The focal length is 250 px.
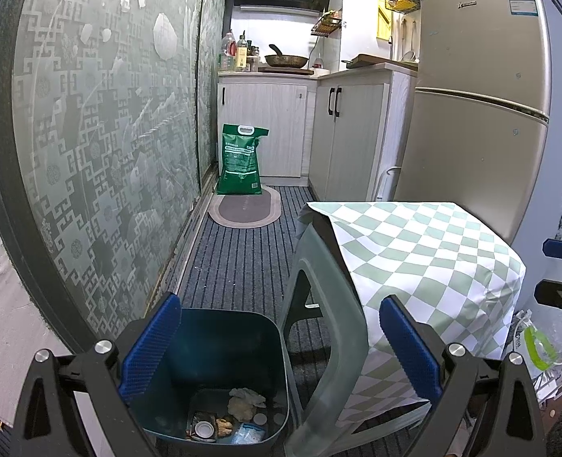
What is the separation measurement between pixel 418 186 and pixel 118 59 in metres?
0.733

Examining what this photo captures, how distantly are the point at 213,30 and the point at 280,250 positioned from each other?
1365 millimetres

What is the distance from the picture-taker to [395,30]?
1.061m

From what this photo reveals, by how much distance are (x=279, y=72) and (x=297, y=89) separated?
0.157 metres

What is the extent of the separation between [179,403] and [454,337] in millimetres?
524

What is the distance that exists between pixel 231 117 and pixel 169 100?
0.805 metres

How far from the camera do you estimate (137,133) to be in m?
0.455

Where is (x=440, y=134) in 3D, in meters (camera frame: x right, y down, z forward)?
(0.362, -0.211, 0.449)

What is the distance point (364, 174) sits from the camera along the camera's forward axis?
761mm

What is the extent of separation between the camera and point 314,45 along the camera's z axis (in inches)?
60.16

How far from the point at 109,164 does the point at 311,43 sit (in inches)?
72.10

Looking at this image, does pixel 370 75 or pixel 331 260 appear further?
pixel 370 75

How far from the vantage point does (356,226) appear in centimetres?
31.5

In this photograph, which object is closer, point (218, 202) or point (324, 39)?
point (218, 202)

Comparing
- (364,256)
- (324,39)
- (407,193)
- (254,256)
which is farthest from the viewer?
(324,39)

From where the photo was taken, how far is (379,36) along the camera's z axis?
3.674 ft

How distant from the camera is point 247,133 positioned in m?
1.386

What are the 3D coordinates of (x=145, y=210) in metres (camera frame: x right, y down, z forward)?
(-0.329, -0.043, 0.542)

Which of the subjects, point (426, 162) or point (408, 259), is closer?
point (408, 259)

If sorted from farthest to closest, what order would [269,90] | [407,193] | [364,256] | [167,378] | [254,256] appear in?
[269,90]
[254,256]
[407,193]
[167,378]
[364,256]

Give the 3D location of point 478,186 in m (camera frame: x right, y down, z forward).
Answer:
(0.371, -0.077, 0.354)

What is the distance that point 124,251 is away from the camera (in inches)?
17.06

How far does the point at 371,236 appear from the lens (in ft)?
0.986
